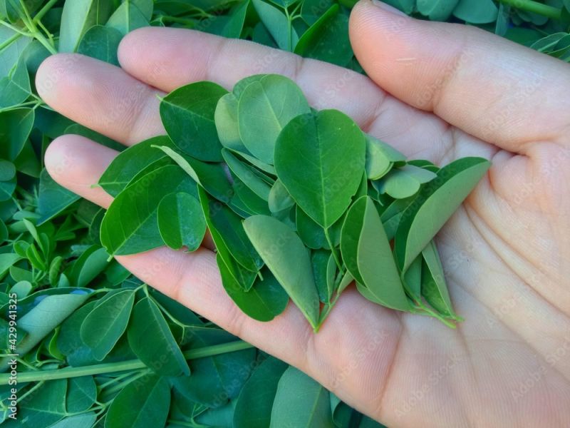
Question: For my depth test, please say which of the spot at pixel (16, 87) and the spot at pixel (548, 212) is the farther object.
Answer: The spot at pixel (16, 87)

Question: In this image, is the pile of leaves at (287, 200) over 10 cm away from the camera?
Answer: Yes

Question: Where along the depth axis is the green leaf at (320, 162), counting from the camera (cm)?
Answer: 19.7 cm

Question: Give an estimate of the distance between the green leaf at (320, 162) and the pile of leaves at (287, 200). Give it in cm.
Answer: 1.2 cm

